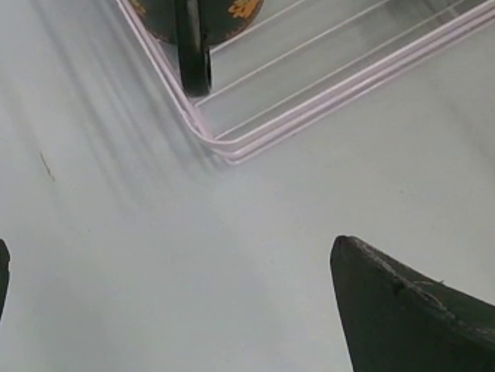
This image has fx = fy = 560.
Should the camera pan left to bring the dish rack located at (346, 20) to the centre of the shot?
no
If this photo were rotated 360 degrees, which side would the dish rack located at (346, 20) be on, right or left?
right
